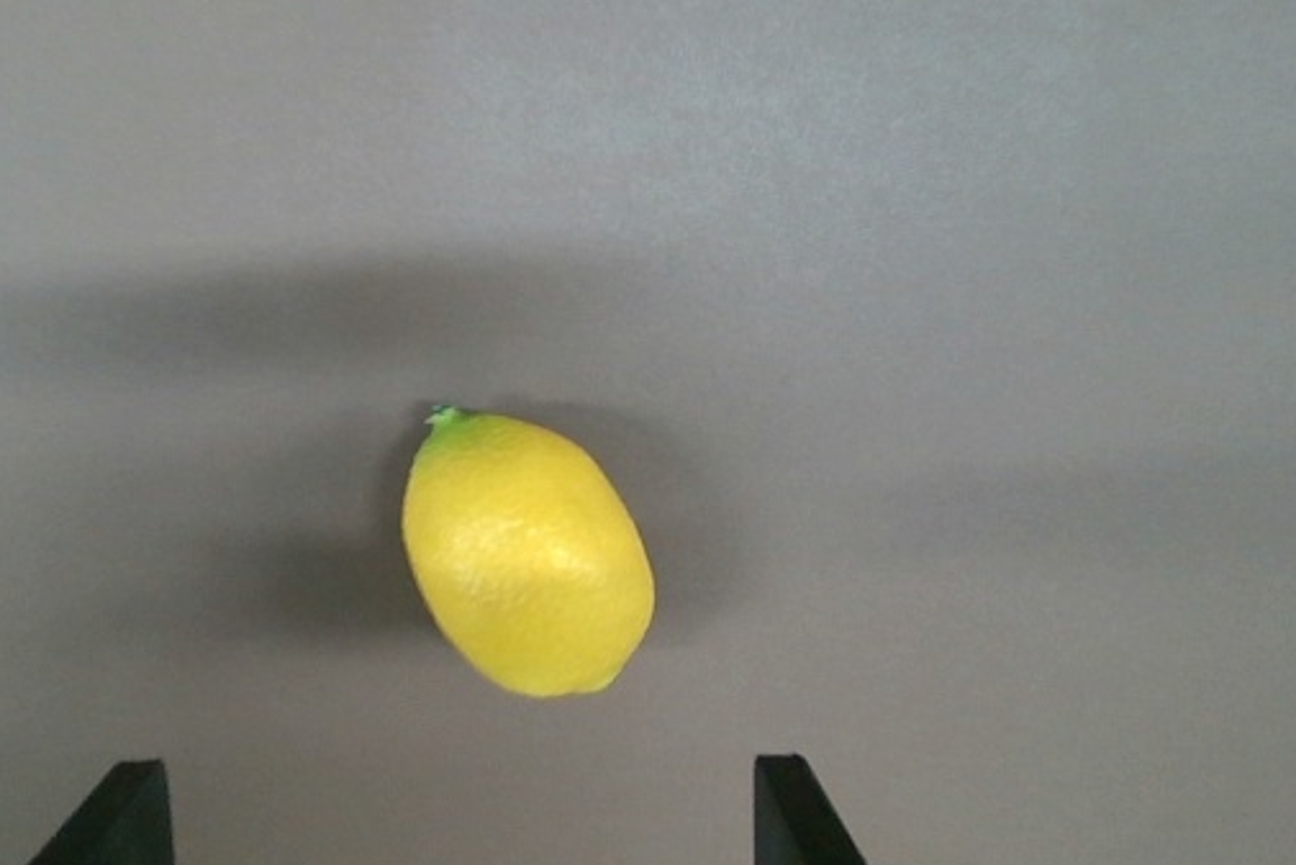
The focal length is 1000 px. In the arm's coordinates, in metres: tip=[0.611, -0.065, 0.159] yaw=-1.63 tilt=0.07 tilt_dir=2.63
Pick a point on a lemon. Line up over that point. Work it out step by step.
Lemon: at (519, 535)
Where the gripper would land: (497, 557)
Gap right in the image ≈ 0.006 m
Gap up in the image ≈ 0.006 m
Image right, in the arm's axes = (cos(yaw), sin(yaw)) = (cos(-1.63), sin(-1.63)) = (-0.059, -0.998)
Image up, in the arm's axes = (-sin(yaw), cos(yaw)) = (0.998, -0.059)
Move = gap right × image right + gap up × image up = 0.006 × (-0.059, -0.998) + 0.006 × (0.998, -0.059) = (0.006, -0.006) m
Goal = tip + move = (0.611, -0.065) + (0.006, -0.006) = (0.617, -0.071) m
Length of the move = √(0.006² + (-0.006)²) = 0.008 m
Already lined up (within 0.02 m)? 0.008 < 0.02, so yes
